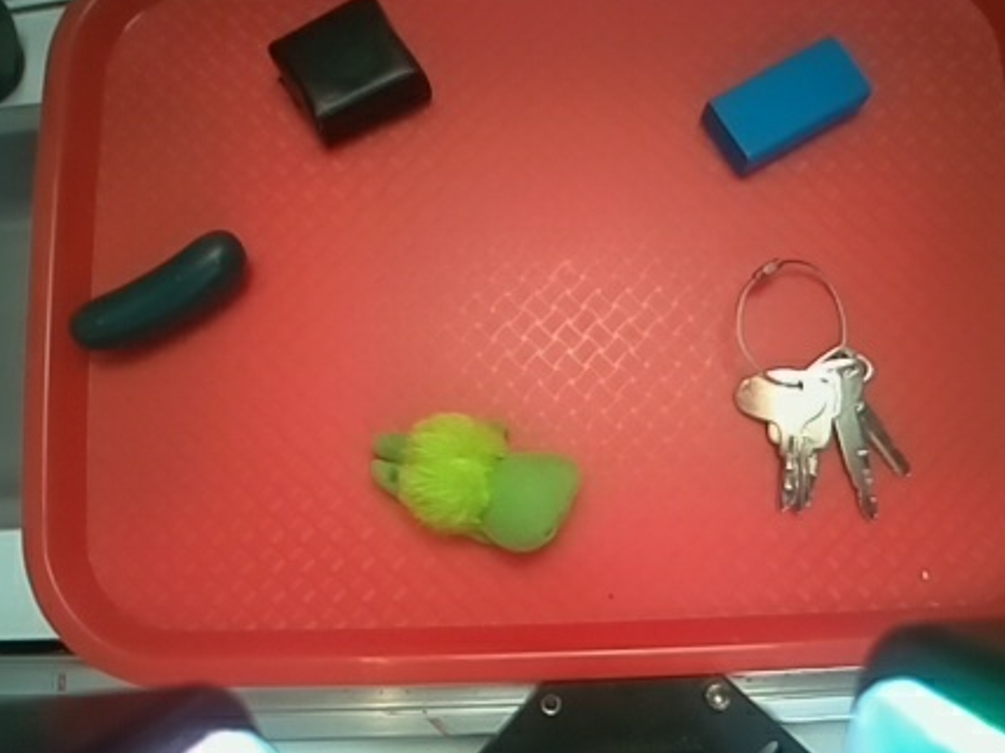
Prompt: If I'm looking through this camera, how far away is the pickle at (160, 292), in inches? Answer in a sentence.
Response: Along the camera's viewing axis, the pickle at (160, 292) is 11 in out.

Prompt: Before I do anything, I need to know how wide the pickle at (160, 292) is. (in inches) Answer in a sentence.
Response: The width of the pickle at (160, 292) is 1 in.

